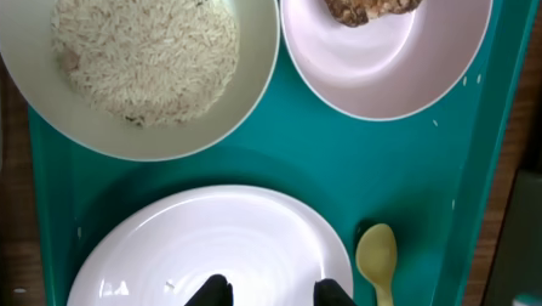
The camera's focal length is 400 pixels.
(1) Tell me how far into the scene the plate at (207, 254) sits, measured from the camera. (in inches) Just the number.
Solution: 10.2
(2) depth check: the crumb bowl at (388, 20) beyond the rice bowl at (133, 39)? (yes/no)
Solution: yes
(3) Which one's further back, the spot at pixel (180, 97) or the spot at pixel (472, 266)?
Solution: spot at pixel (472, 266)
